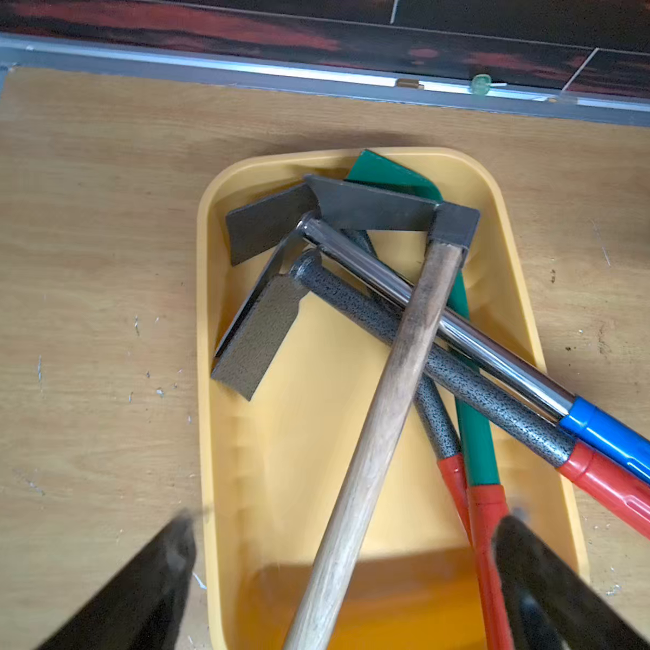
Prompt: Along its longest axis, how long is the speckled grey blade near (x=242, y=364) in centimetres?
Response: Approximately 9.2 cm.

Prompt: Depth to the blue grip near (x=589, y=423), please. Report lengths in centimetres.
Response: Approximately 23.4 cm.

